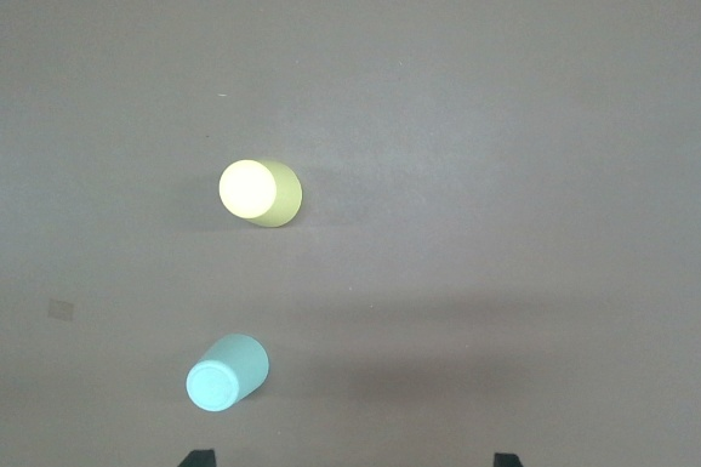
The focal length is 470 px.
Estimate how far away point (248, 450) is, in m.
0.584
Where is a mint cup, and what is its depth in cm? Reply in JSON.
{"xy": [233, 369], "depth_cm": 48.6}
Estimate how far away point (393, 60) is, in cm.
51.4
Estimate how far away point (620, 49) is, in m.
0.508
